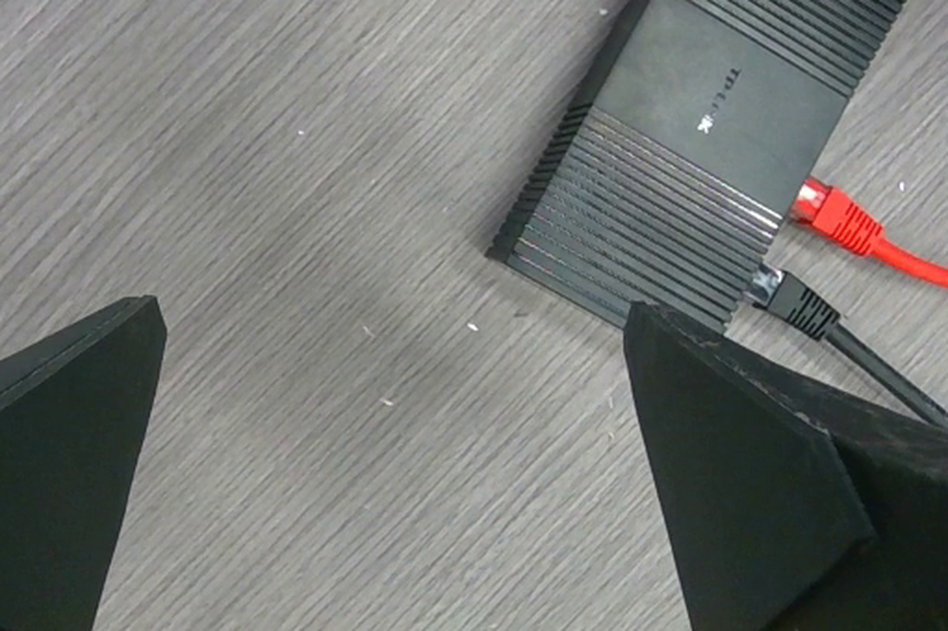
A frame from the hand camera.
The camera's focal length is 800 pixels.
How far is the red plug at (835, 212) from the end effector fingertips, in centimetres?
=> 15.7 cm
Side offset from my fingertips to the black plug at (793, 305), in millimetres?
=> Right: 117 mm
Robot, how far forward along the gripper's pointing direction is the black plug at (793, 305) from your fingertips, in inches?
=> 1.9 in
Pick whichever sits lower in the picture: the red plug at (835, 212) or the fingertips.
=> The fingertips
